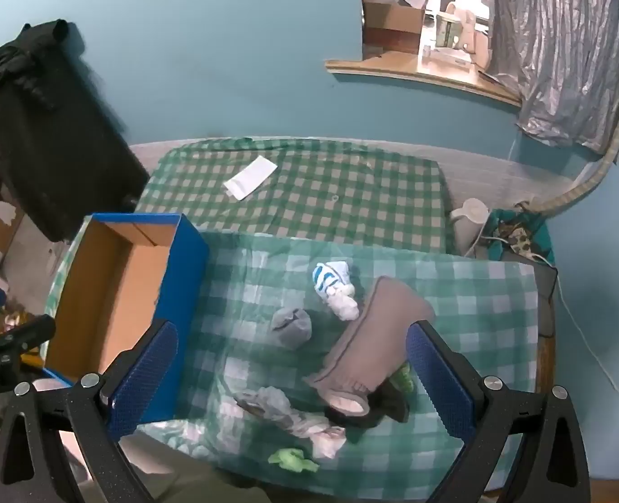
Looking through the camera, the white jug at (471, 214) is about 95.6cm away.
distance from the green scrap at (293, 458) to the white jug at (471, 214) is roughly 101.9cm
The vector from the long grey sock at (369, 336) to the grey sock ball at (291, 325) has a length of 10.4cm.
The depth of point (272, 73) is 74.0cm.
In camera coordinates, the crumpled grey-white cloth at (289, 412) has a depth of 30.5cm.
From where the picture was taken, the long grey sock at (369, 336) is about 33.7cm away.
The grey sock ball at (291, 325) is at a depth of 36.0cm.
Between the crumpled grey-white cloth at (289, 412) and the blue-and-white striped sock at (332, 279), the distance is 18.7cm.
